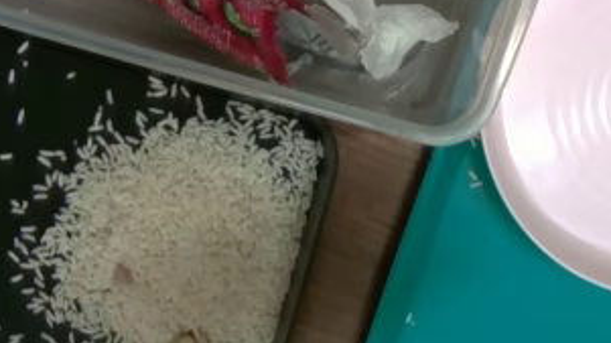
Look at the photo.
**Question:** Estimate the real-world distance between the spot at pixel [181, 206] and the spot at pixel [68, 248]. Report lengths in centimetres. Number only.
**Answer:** 5.7

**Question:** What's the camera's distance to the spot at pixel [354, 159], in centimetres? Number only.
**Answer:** 31.9

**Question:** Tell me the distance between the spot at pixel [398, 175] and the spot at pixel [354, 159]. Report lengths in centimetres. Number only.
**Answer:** 2.3

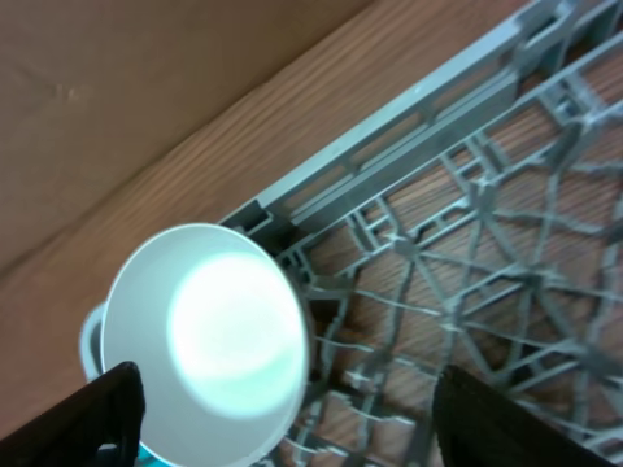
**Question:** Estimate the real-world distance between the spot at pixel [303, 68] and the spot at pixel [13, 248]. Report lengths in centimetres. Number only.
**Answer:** 35.4

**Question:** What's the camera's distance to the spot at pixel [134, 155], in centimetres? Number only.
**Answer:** 38.2

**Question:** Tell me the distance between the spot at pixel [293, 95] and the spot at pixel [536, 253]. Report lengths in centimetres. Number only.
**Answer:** 22.5

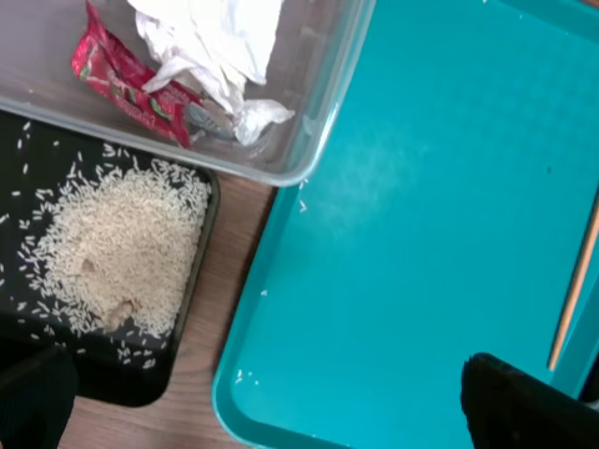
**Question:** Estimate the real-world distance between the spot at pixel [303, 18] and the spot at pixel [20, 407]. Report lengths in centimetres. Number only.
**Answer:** 29.1

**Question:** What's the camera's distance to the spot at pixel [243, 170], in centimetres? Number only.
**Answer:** 23.7

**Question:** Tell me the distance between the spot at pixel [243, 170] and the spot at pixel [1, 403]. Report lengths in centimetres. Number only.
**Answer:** 18.3

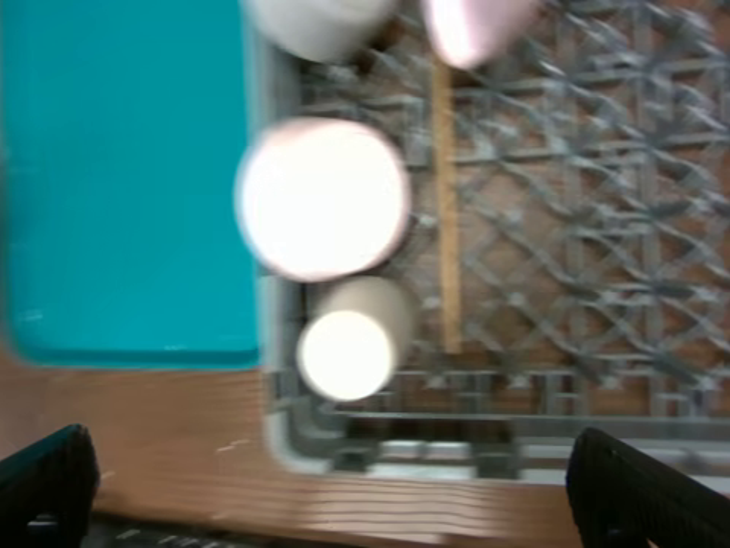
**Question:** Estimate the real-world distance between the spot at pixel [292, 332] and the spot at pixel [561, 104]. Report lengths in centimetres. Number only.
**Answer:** 26.7

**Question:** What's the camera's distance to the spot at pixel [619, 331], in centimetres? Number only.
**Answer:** 38.0

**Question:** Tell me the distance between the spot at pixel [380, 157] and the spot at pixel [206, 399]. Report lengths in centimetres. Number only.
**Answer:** 28.2

